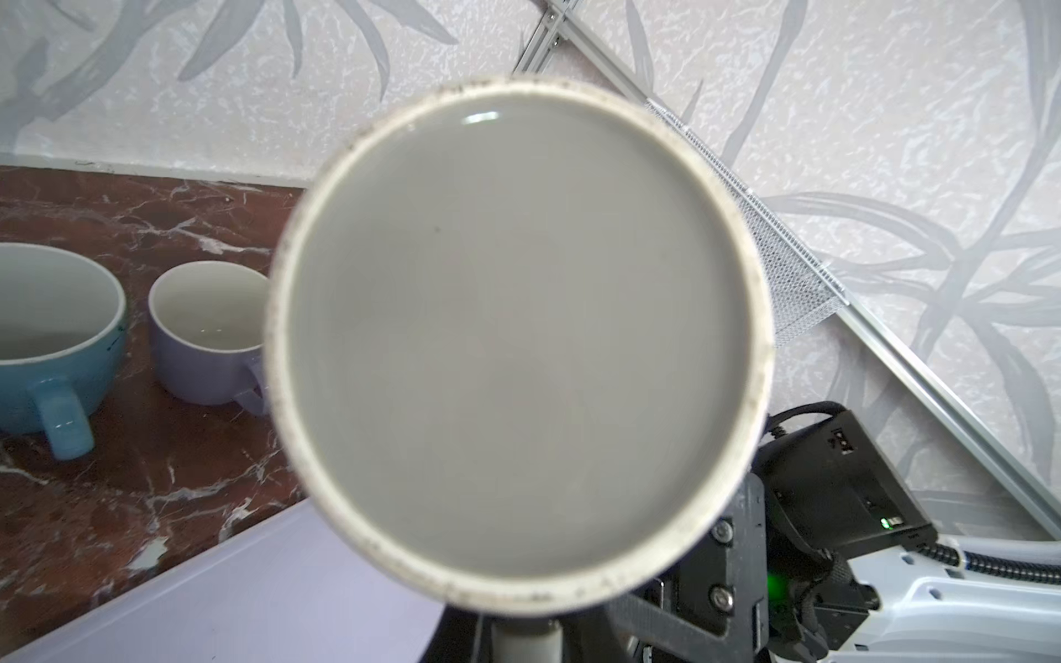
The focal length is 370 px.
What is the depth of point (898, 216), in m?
0.470
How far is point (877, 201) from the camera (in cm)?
47.9
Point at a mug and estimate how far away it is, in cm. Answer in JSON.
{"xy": [208, 298], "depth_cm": 31.7}
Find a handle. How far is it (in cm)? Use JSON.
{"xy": [252, 399], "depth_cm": 32.3}
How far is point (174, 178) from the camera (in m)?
0.431
